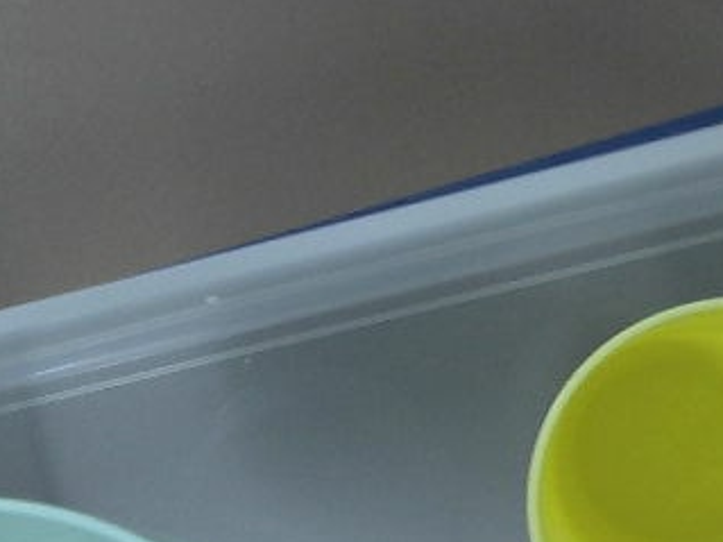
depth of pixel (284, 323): 27.9 centimeters
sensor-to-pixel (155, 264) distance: 28.5 centimeters
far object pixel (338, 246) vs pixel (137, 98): pixel (137, 98)
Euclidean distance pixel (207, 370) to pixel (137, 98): 7.6 centimeters
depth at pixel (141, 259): 28.5 centimeters
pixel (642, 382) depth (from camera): 26.6 centimeters
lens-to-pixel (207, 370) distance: 28.0 centimeters
